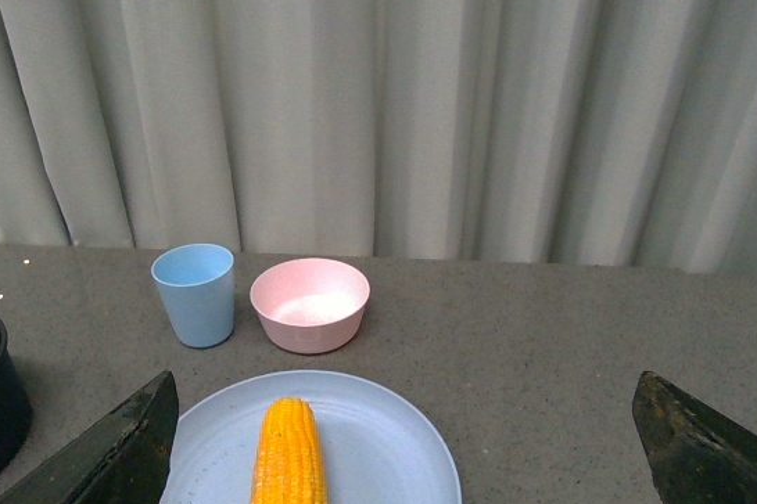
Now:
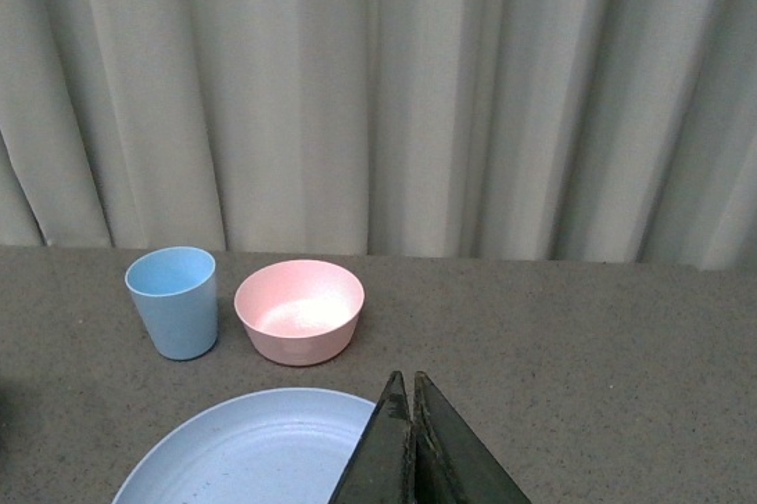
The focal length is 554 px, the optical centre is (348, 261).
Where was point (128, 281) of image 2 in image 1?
[154, 273]
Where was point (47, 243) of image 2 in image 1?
[74, 242]
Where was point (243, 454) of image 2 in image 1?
[258, 429]
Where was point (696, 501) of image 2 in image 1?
hidden
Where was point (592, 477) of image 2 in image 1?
[577, 453]
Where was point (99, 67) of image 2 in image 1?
[127, 79]
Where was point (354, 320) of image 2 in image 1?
[360, 312]
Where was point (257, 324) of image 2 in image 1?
[271, 315]
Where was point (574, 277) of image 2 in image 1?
[568, 278]
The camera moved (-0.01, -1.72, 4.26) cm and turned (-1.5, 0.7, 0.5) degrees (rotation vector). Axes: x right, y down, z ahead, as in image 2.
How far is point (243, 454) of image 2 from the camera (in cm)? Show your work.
In image 1: (258, 429)
Lens distortion: small
With the camera's turn undone = (258, 429) rotated by (1.5, -0.7, -0.5) degrees = (253, 414)
Parallax in y = 414 − 454 = -40 px
Pixels from centre = 414 − 261 = 153 px
Depth = (focal length × move down − pixels from centre × move ahead) / parallax = (554 × (-1.72) − 153 × 4.26) / (-40) = (-952.88 − 651.78) / (-40) = -1604.66 / (-40) = 40.1 cm
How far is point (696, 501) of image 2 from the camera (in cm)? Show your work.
In image 1: hidden, so can't triangulate
Depth ≈ 38.0 cm
